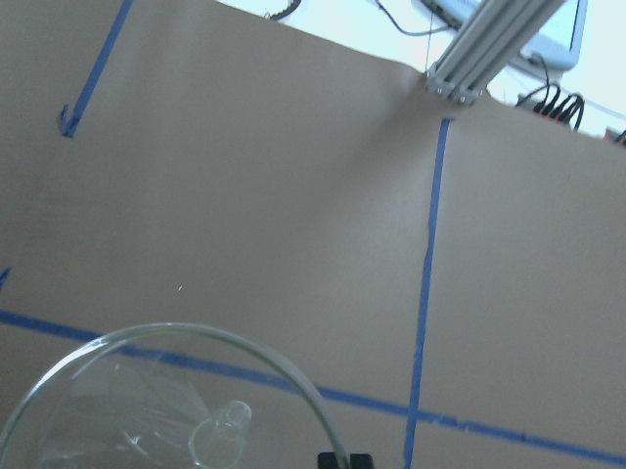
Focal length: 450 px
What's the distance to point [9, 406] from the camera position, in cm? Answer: The camera is 36.6cm from point [9, 406].
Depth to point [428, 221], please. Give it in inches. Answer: Around 20.4in.
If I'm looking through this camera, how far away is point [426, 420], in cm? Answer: 44.7cm from the camera.
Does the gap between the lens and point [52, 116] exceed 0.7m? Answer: No
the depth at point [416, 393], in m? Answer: Depth: 0.452m.
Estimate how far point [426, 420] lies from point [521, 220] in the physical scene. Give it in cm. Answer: They're about 26.6cm apart.
